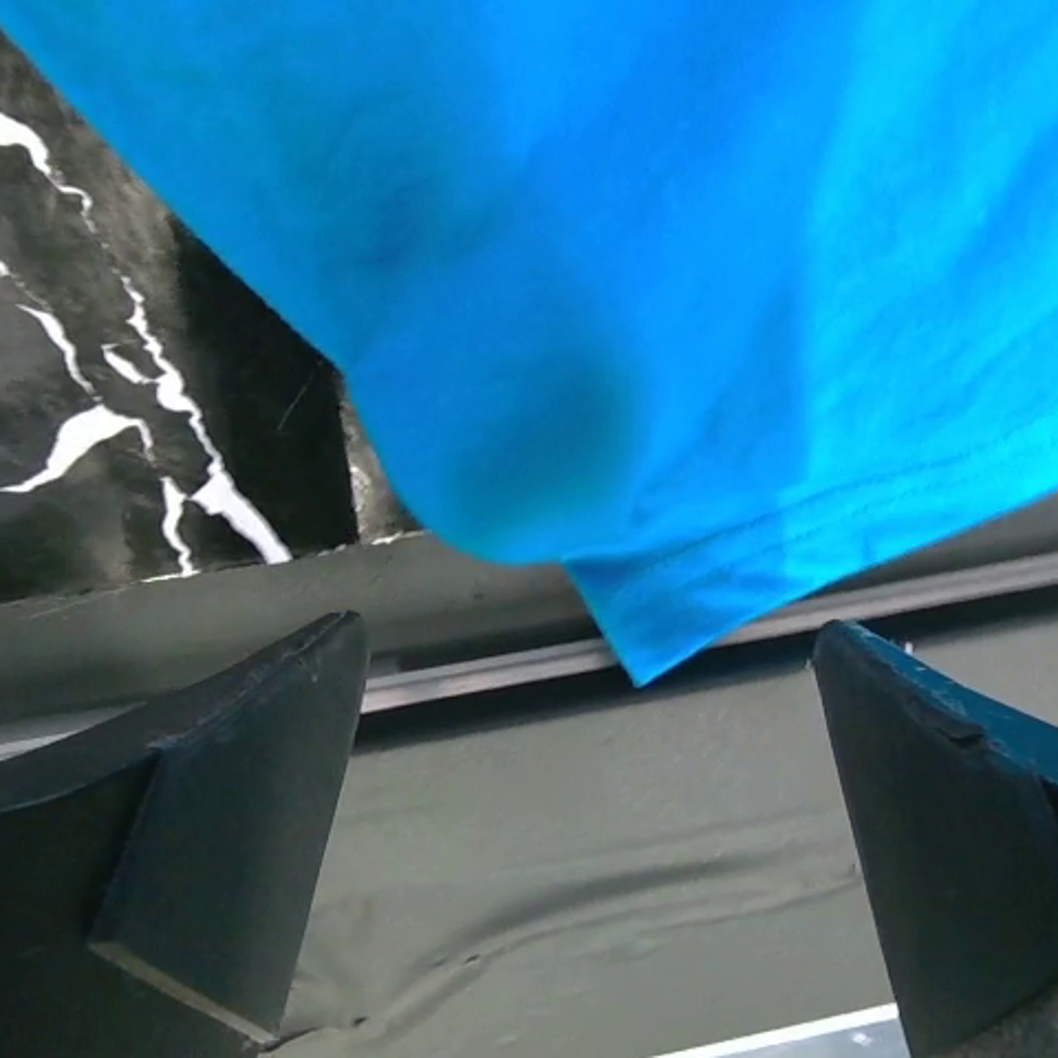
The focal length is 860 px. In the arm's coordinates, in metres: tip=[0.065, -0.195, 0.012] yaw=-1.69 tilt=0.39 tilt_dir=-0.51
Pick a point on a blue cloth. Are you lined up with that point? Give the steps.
Blue cloth: pixel (713, 303)
Spot straight below the gripper: (582, 620)
Gap right in the image ≈ 0.019 m
Gap up in the image ≈ 0.058 m
Image right, in the arm's axes = (cos(yaw), sin(yaw)) = (cos(-1.69), sin(-1.69)) = (-0.119, -0.993)
Image up, in the arm's axes = (-sin(yaw), cos(yaw)) = (0.993, -0.119)
Move = gap right × image right + gap up × image up = 0.019 × (-0.119, -0.993) + 0.058 × (0.993, -0.119) = (0.055, -0.026) m
Target = tip + move = (0.065, -0.195) + (0.055, -0.026) = (0.120, -0.221) m
Distance to move = √(0.055² + (-0.026)²) = 0.061 m
Lined up (within 0.02 m)? 0.061 ≥ 0.02, so no
